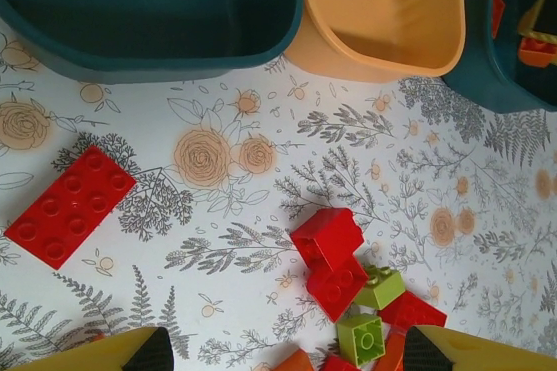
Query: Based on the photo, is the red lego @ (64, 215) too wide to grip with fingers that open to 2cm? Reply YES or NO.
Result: YES.
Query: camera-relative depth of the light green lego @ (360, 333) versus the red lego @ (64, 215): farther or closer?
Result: Farther.
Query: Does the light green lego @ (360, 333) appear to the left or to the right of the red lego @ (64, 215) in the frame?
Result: Right.
